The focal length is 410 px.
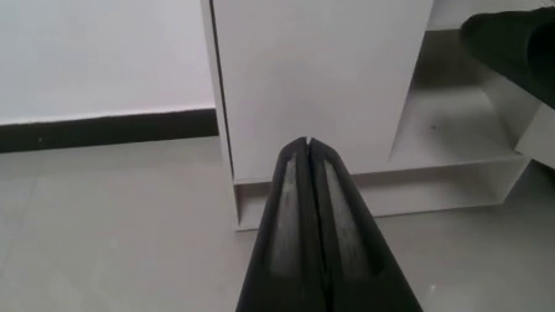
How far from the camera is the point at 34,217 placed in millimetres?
626

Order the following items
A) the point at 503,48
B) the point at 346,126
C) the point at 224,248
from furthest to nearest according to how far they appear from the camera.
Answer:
the point at 224,248 → the point at 346,126 → the point at 503,48

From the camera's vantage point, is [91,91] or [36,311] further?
[91,91]

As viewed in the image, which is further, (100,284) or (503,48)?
(100,284)

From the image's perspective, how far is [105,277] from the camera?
0.562 m

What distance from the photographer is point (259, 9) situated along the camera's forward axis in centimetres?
36.8

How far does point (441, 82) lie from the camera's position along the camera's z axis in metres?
0.666

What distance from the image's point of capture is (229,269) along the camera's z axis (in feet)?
1.886

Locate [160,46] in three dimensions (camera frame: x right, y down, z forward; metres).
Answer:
(-0.182, -0.168, 0.625)

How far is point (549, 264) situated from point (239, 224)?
0.465 meters

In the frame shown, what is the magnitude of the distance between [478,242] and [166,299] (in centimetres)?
47.2

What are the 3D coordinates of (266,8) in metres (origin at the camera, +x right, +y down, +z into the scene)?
(-0.010, -0.133, 0.369)

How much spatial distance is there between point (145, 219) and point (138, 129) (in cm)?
17.4

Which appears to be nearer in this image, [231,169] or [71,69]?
[231,169]

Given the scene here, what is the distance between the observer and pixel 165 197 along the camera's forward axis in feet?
2.150

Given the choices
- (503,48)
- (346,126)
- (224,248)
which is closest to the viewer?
(503,48)

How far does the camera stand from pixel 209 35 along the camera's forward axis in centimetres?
37.8

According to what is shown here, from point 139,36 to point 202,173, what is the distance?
0.239m

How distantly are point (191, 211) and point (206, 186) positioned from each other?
0.052m

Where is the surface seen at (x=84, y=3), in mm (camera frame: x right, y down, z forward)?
(-272, -215, 568)

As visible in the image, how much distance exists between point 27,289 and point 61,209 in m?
0.132

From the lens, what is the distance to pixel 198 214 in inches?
24.99

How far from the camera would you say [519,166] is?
584 millimetres
